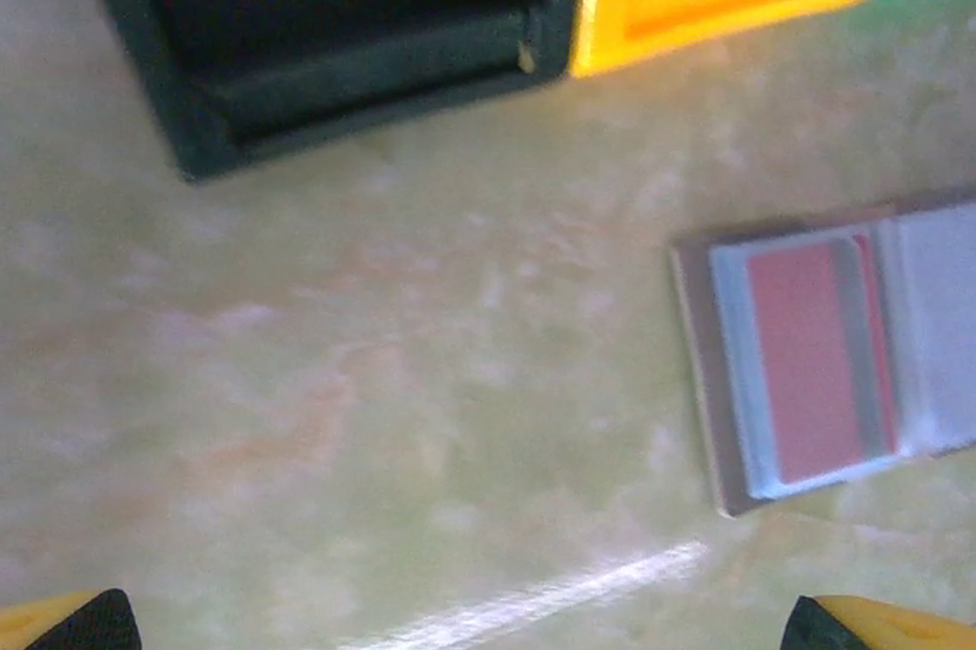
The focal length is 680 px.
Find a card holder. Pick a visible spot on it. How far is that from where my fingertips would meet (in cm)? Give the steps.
Where the fingertips would meet: at (460, 585), depth ~ 9.5 cm
Card holder: at (933, 331), depth ~ 26.3 cm
Ahead = object depth - fingertip depth = 26.3 - 9.5 = 16.8 cm
Right of the fingertips ~ 18.9 cm
Down from the fingertips ~ -4.7 cm
Straight-line distance = sqrt(ahead**2 + right**2 + down**2) = sqrt(16.8**2 + 18.9**2 + (-4.7)**2) = 25.7 cm
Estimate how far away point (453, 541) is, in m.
0.231
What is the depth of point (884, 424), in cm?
25.9
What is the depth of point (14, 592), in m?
0.201
